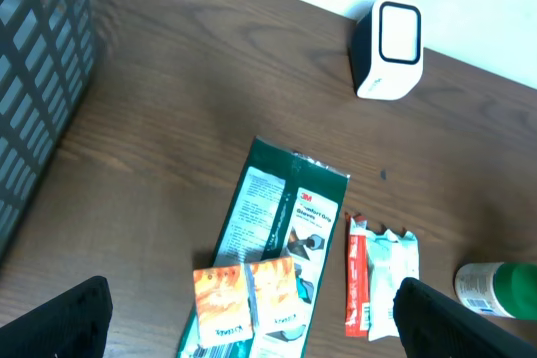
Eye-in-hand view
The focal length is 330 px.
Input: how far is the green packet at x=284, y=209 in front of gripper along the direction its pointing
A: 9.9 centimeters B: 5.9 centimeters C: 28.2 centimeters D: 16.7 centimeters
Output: C
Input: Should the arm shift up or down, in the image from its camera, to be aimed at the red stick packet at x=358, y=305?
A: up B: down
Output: B
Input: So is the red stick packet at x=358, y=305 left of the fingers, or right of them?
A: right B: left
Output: A
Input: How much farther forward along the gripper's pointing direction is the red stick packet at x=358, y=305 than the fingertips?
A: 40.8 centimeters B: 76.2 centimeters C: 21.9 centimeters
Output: C
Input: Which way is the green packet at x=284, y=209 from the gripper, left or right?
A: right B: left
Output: A
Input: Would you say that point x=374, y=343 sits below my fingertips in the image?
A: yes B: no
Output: A
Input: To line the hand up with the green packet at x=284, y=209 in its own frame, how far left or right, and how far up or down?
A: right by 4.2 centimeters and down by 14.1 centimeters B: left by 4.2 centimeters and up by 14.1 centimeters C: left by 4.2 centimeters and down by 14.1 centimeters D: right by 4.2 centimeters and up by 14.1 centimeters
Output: A
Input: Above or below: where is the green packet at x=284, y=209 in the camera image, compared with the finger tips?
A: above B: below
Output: A
